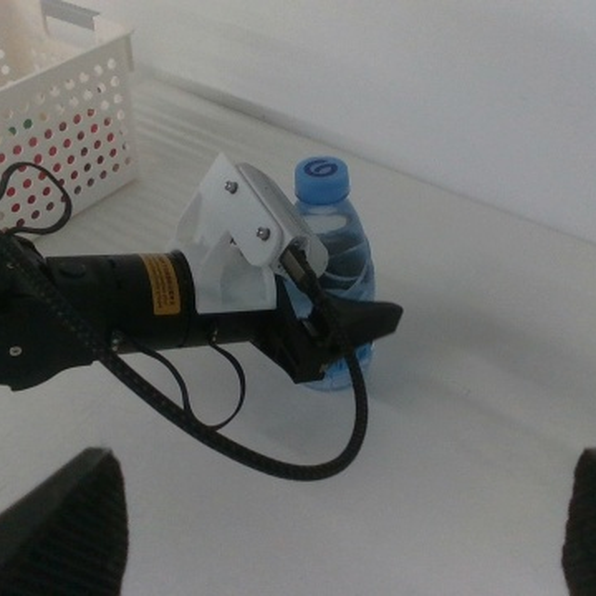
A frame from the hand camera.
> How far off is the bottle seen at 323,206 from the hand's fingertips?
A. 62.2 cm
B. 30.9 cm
B. 30.9 cm
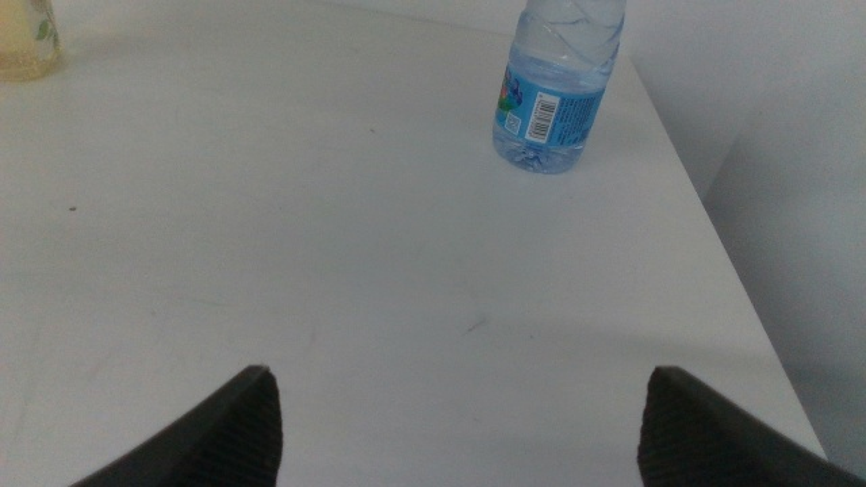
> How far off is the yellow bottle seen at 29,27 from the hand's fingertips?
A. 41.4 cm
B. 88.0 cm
A. 41.4 cm
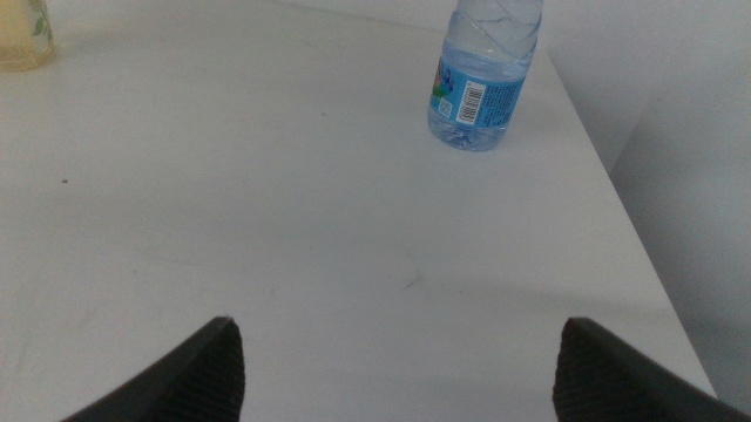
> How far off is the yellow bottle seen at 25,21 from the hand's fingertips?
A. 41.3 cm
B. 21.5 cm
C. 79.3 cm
A. 41.3 cm
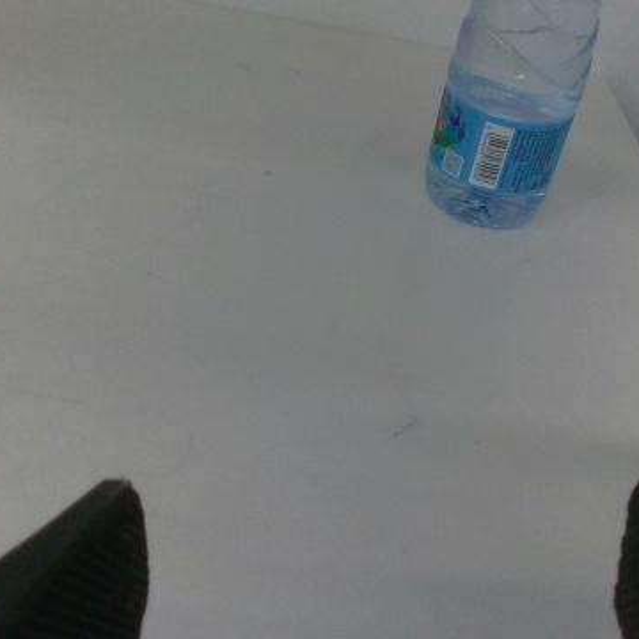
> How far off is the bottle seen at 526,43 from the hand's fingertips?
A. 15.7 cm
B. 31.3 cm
B. 31.3 cm
